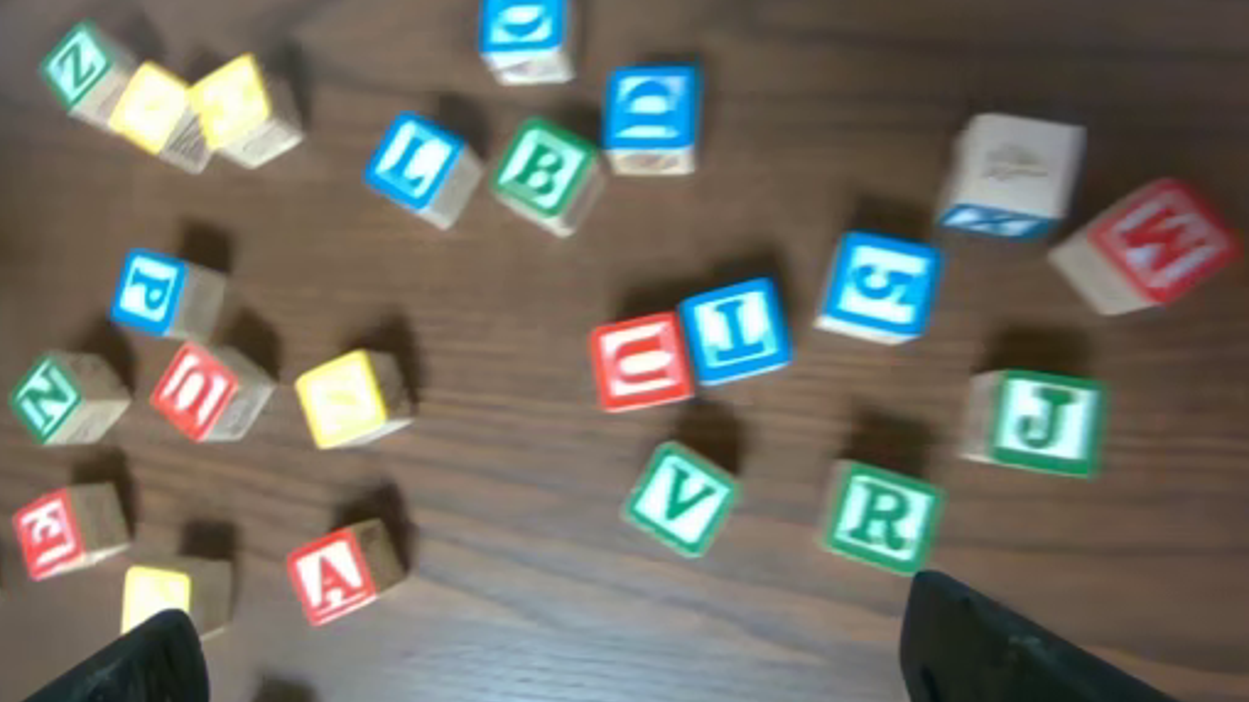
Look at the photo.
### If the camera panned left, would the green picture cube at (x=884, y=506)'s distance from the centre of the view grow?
yes

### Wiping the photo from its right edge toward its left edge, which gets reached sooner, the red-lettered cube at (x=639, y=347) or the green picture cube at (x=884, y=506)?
the green picture cube

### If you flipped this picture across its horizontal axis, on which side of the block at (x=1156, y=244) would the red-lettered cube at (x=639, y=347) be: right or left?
left

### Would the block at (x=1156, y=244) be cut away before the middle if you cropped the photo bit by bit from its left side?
no

